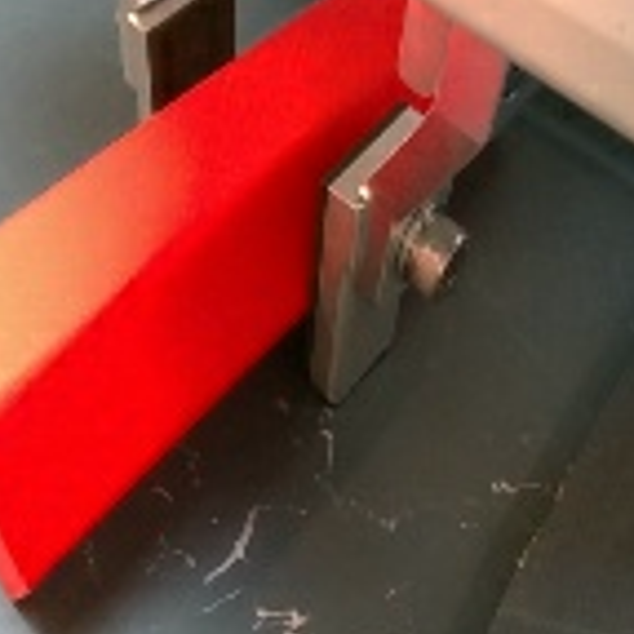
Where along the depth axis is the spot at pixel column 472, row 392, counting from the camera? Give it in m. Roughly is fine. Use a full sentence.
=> The spot at pixel column 472, row 392 appears at a camera distance of 0.14 m.
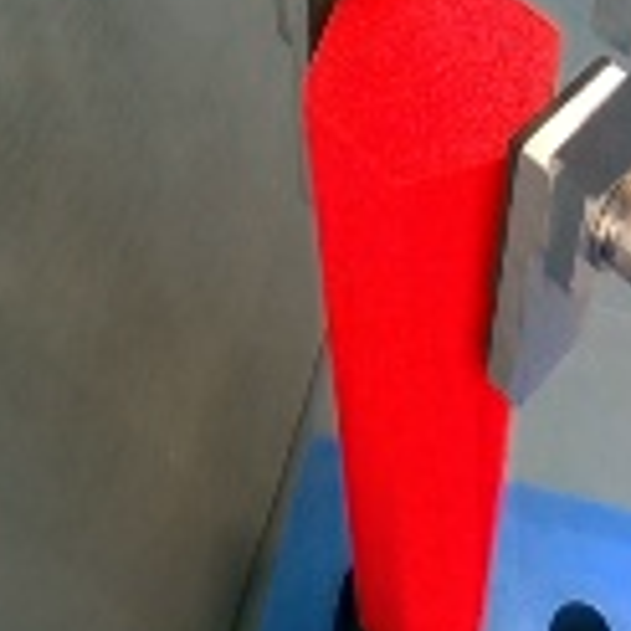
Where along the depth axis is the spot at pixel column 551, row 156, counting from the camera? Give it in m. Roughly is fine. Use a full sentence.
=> The spot at pixel column 551, row 156 appears at a camera distance of 0.10 m.
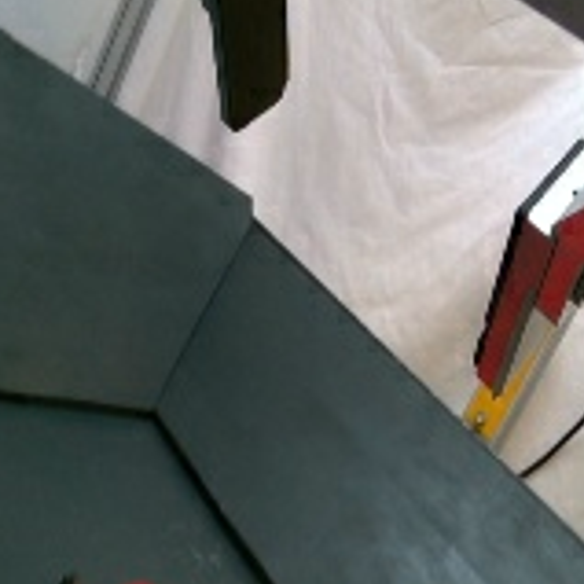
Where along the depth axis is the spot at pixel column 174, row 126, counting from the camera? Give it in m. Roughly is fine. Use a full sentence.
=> The spot at pixel column 174, row 126 appears at a camera distance of 0.91 m.
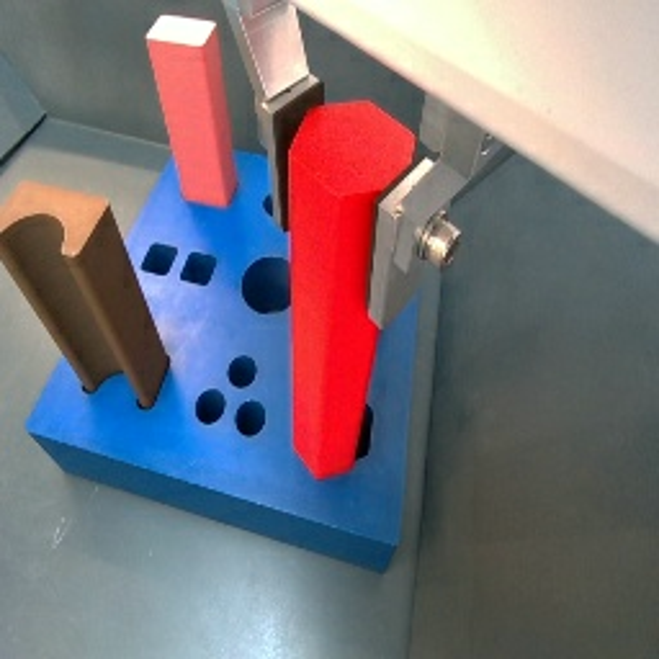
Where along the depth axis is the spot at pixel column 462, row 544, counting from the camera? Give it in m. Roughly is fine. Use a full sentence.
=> The spot at pixel column 462, row 544 appears at a camera distance of 0.23 m.
